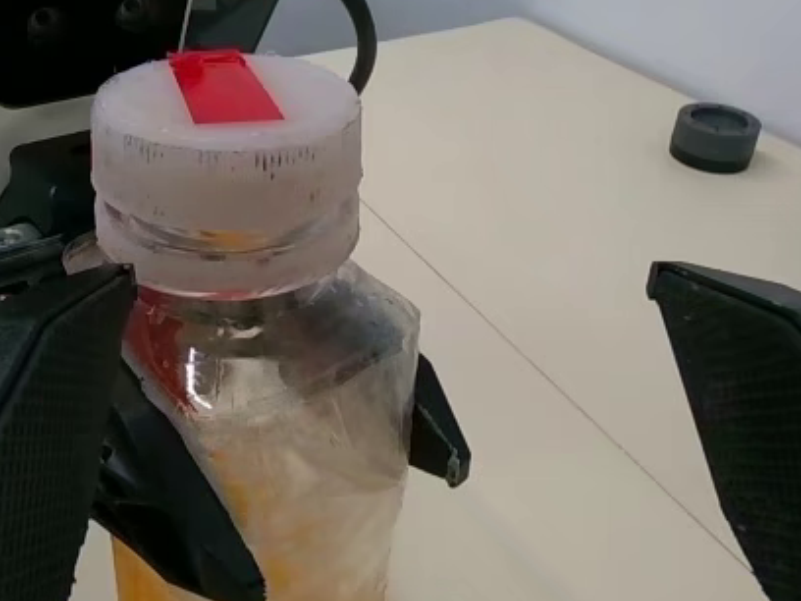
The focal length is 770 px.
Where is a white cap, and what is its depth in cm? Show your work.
Pixel: (228, 154)
Opposite edges: (93, 172), (360, 172)
Span in pixels = 360 - 93 = 267 px
True span: about 4.1 cm
Distance from the camera = focal length * true span / span in pixels = 770 * 4.1 / 267 = 11.8 cm
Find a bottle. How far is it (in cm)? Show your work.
Pixel: (236, 346)
Opposite edges: (139, 377), (414, 361)
Span in pixels = sqrt((414 - 139)^2 + (377 - 361)^2) = 275 px
True span: about 4.7 cm
Distance from the camera = focal length * true span / span in pixels = 770 * 4.7 / 275 = 13.2 cm
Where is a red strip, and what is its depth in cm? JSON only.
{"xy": [222, 91], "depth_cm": 12.3}
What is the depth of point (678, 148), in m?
0.609
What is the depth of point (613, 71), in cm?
76.7
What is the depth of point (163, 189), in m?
0.111
